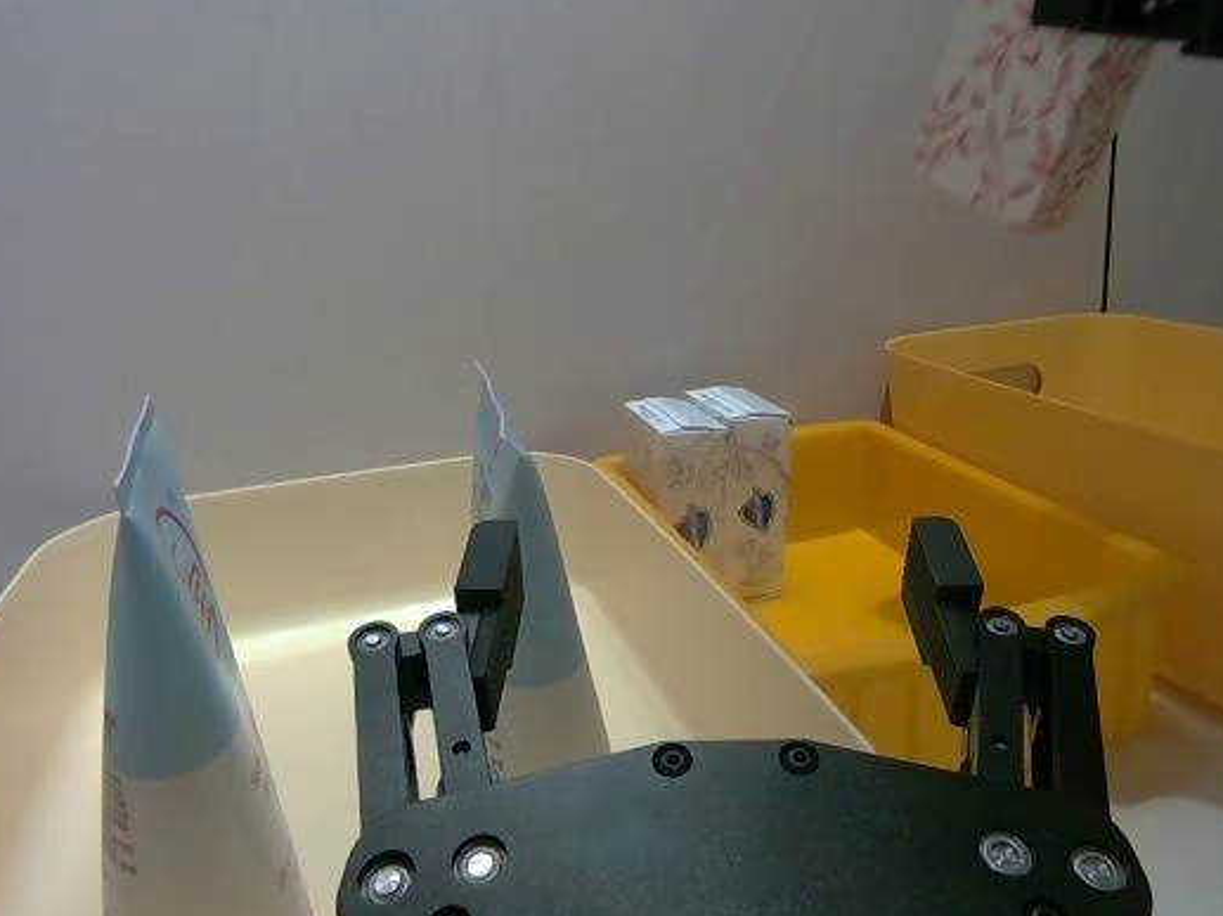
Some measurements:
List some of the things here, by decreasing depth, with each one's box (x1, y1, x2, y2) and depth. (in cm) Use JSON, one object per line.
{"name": "yellow plastic bin", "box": [745, 421, 1178, 767], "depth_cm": 56.3}
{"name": "blue and white tube", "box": [471, 365, 608, 779], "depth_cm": 22.5}

